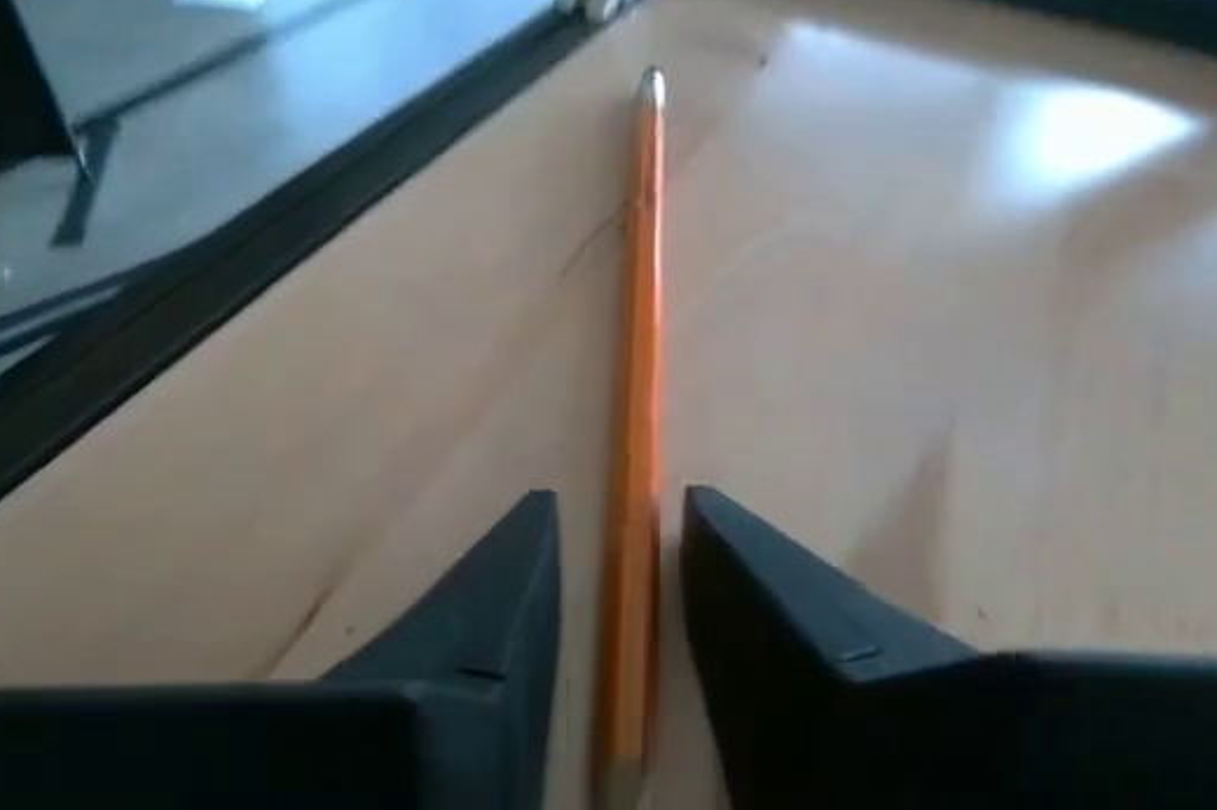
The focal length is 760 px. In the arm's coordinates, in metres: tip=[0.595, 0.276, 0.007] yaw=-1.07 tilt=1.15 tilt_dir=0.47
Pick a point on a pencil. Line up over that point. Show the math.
Pencil: pixel (633, 366)
Going straight down, the gripper lands at: (616, 519)
Error right in the picture ≈ 0.000 m
Error up in the picture ≈ 0.009 m
Picture right, in the arm's axes = (cos(yaw), sin(yaw)) = (cos(-1.07), sin(-1.07)) = (0.480, -0.877)
Picture up, in the arm's axes = (-sin(yaw), cos(yaw)) = (0.877, 0.480)
Move = error right * picture right + error up * picture up = 0.000 * (0.480, -0.877) + 0.009 * (0.877, 0.480) = (0.008, 0.004) m
Goal = tip + move = (0.595, 0.276) + (0.008, 0.004) = (0.603, 0.280) m
Distance to move = sqrt(0.008^2 + 0.004^2) = 0.009 m
Lined up to begin with (within 0.02 m)? 0.009 < 0.02, so yes
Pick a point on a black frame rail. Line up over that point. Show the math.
Black frame rail: pixel (202, 298)
Going straight down, the gripper lands at: (616, 519)
Error right in the picture ≈ -0.060 m
Error up in the picture ≈ 0.020 m
Picture right, in the arm's axes = (cos(yaw), sin(yaw)) = (cos(-1.07), sin(-1.07)) = (0.480, -0.877)
Picture up, in the arm's axes = (-sin(yaw), cos(yaw)) = (0.877, 0.480)
Move = error right * picture right + error up * picture up = -0.060 * (0.480, -0.877) + 0.020 * (0.877, 0.480) = (-0.011, 0.062) m
Goal = tip + move = (0.595, 0.276) + (-0.011, 0.062) = (0.584, 0.338) m
Distance to move = sqrt((-0.011)^2 + 0.062^2) = 0.063 m
Lined up to begin with (within 0.02 m)? 0.063 >= 0.02, so no
